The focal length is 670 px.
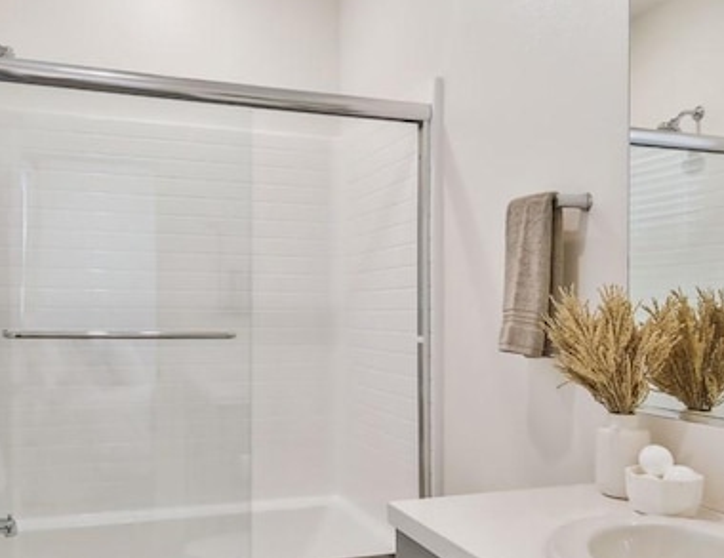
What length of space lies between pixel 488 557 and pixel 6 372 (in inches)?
67.5

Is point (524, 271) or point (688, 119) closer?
point (688, 119)

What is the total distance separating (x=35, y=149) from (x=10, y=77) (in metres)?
0.36

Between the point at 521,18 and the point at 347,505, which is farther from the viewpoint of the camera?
the point at 347,505

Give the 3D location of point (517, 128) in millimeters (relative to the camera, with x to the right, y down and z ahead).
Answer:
(421, -412, 1877)

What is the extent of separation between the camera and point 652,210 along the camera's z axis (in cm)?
144

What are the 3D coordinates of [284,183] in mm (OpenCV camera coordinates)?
(-330, -400, 2800)

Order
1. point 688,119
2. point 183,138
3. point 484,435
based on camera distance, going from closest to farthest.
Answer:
point 688,119 < point 484,435 < point 183,138

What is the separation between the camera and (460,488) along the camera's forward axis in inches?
83.0

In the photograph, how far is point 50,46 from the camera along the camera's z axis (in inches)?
104

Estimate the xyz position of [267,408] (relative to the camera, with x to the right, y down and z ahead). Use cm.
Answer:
(-39, 53, 267)

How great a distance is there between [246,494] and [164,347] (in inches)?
24.5

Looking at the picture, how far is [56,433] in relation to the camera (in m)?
2.17

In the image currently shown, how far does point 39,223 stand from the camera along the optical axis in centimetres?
213

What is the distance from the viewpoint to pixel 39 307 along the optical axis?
6.96ft

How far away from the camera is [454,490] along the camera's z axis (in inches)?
84.1

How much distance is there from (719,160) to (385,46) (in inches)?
64.5

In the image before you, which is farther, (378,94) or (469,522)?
(378,94)

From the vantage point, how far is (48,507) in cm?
210

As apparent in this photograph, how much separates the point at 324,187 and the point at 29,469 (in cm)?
158

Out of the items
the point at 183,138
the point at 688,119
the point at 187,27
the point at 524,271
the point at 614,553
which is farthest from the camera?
the point at 187,27

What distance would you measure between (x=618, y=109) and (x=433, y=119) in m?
0.83

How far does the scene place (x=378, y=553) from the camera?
87.3 inches
